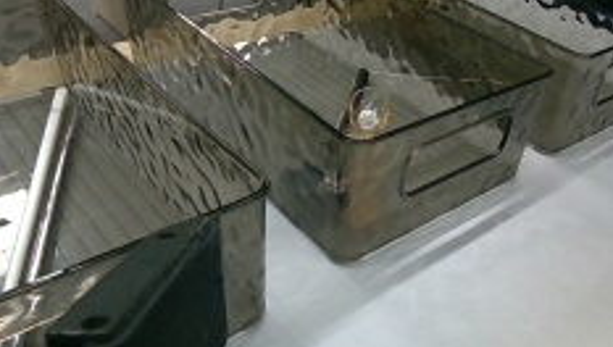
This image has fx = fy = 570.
Say the depth of the spot at pixel (288, 114).
(a) 14.7 cm
(b) 28.4 cm
=> (b)
Which has the lower depth value, the spot at pixel (61, 187) or the spot at pixel (261, 237)?
(a) the spot at pixel (261, 237)
(b) the spot at pixel (61, 187)
=> (a)
Which is the more faraway one, the spot at pixel (559, 232) or the spot at pixel (330, 90)?
(a) the spot at pixel (330, 90)
(b) the spot at pixel (559, 232)
=> (a)
Which is farther away in this picture, the spot at pixel (35, 98) or the spot at pixel (519, 80)?
(a) the spot at pixel (35, 98)
(b) the spot at pixel (519, 80)
=> (a)
For the log: distance between the spot at pixel (330, 90) and the spot at pixel (559, 232)?
(a) 20.4 cm
(b) 10.6 cm
(c) 76.3 cm
(d) 39.5 cm
=> (a)
